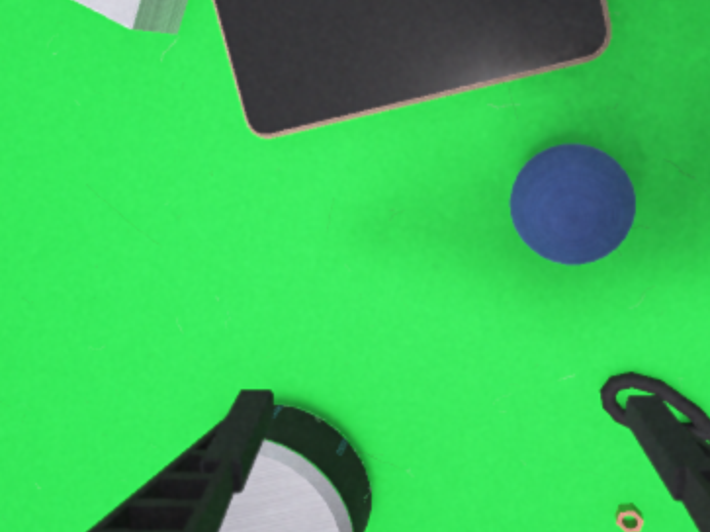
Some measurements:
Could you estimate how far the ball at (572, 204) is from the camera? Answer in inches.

~6.9 inches

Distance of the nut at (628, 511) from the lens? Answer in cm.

~24.4 centimeters

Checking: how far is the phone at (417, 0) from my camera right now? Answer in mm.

~201 millimeters

